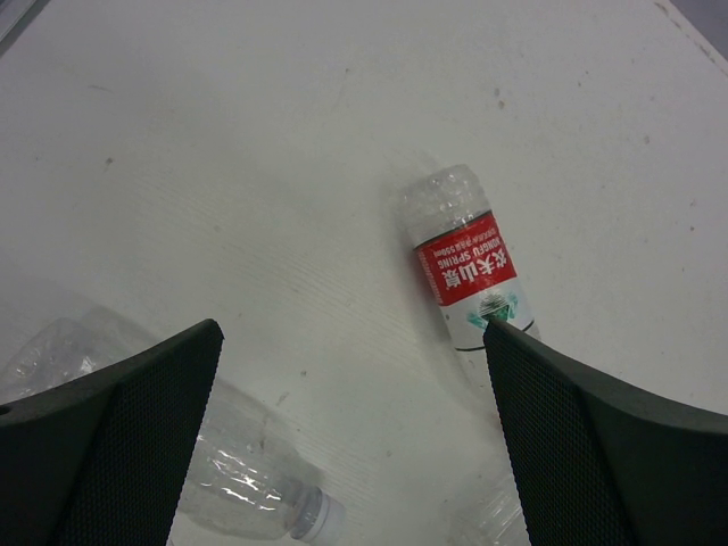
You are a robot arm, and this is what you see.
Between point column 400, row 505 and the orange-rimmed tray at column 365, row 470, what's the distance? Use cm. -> The camera can't see the orange-rimmed tray from here.
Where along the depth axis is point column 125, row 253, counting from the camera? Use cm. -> I'd say 28 centimetres.
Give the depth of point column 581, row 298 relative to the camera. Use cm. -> That's 41 centimetres.
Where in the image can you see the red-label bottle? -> column 466, row 267
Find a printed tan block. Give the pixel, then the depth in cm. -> I can't spot any printed tan block.
